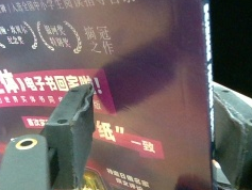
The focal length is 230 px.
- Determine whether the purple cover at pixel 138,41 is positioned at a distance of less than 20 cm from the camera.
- yes
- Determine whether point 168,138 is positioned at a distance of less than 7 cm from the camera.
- no
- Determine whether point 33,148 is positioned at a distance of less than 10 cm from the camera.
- yes
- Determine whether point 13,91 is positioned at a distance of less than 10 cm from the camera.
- no
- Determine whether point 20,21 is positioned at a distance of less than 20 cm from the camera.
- yes
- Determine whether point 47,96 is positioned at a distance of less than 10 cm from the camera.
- no
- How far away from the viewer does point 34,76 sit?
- about 14.5 cm
